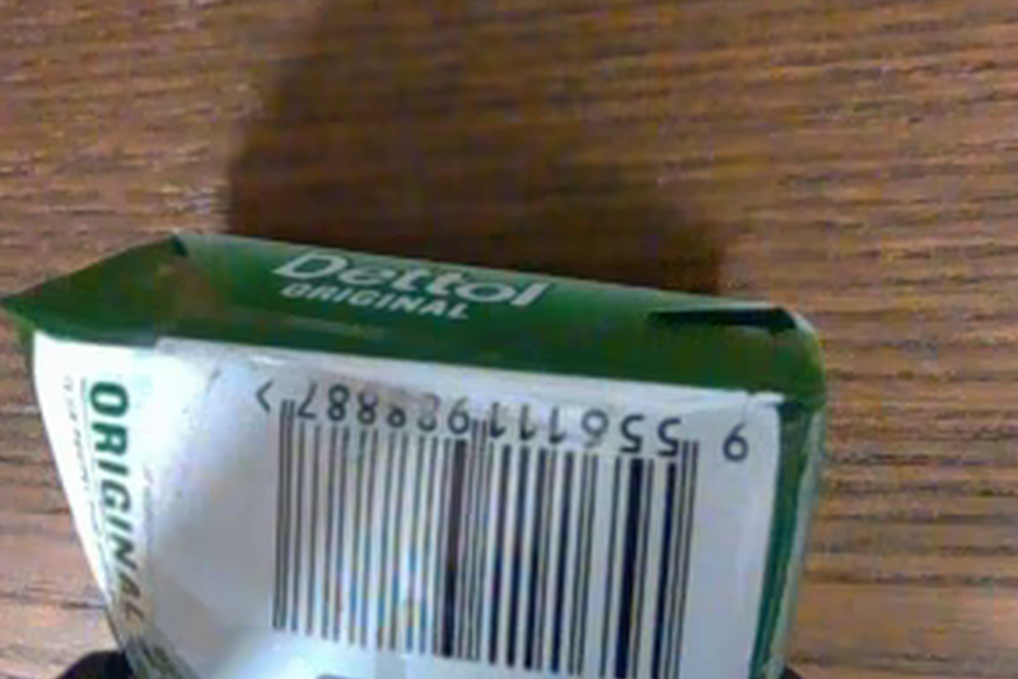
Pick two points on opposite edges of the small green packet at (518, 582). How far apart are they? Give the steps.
True size ≈ 4.4 cm
Edge pixels: (99, 582), (792, 582)
Size in the image = 792 - 99 = 693 px
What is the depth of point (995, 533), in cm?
8.7
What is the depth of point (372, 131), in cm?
9.6
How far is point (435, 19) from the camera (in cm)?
9.2
